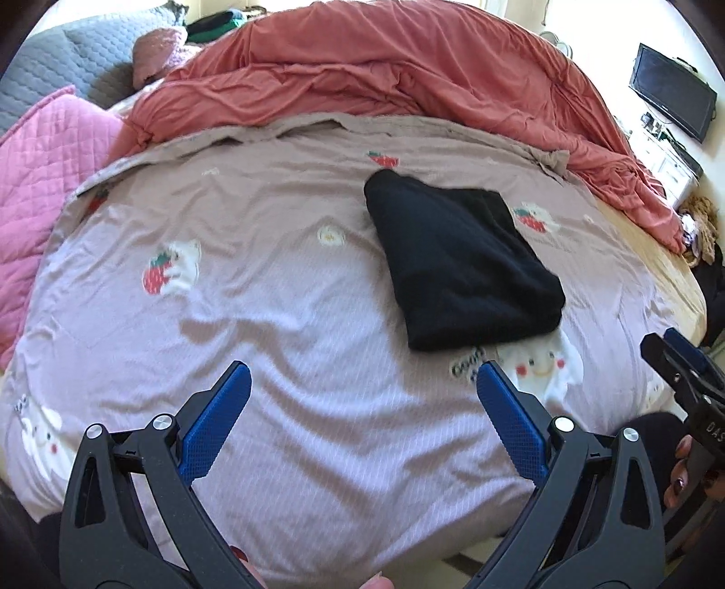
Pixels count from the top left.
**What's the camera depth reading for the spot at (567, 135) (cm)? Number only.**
56.7

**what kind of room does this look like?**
it looks like a bedroom.

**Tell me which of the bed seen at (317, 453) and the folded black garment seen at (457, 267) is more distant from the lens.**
folded black garment

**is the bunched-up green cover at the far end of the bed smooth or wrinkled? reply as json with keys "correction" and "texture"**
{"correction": "the bunched-up cover is coral red, not green", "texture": "wrinkled"}

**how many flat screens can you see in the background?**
just one

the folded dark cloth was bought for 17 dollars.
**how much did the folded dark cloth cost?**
it cost 17 dollars.

